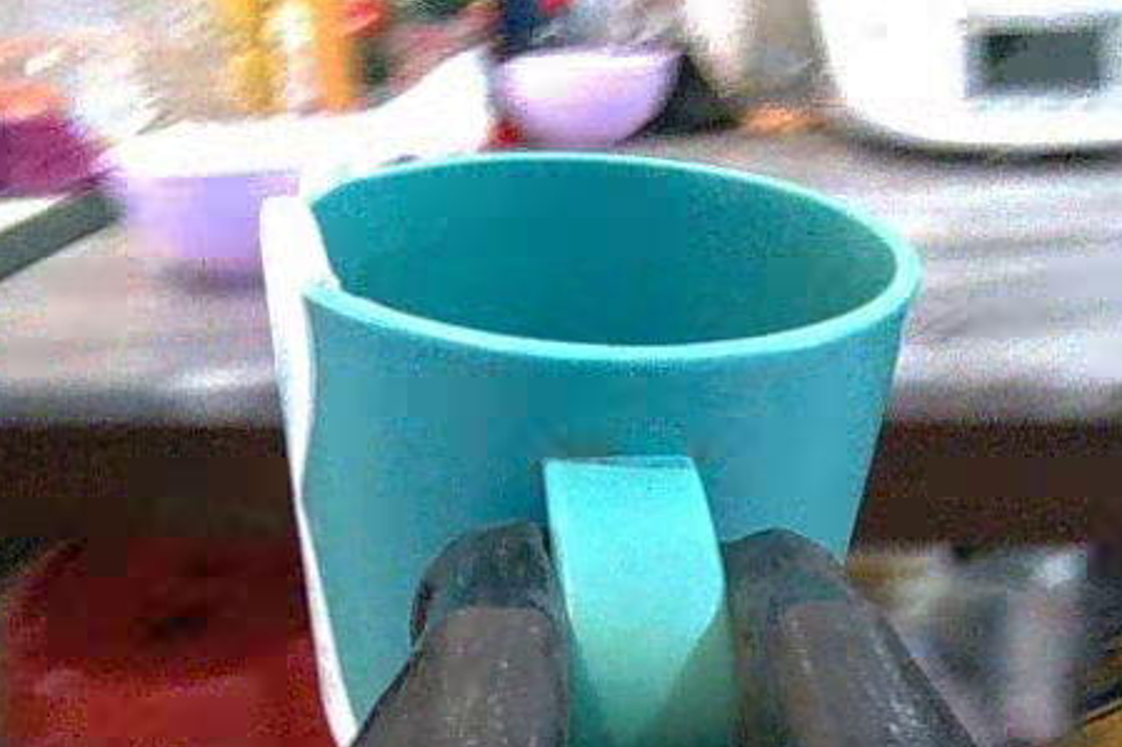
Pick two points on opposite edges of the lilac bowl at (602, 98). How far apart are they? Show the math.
Physical span ≈ 14.6 cm
Edges: (498, 98), (665, 98)
Apparent span = 665 - 498 = 167 px
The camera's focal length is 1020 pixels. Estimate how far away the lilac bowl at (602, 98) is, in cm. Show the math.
Depth = focal length * physical span / apparent span = 1020 * 14.6 / 167 = 89.2 cm
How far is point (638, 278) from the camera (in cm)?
16.4
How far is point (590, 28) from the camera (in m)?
0.961
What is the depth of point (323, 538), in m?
0.130
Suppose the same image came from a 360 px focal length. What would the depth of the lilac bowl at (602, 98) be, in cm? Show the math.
Depth = focal length * physical span / apparent span = 360 * 14.6 / 167 = 31.5 cm
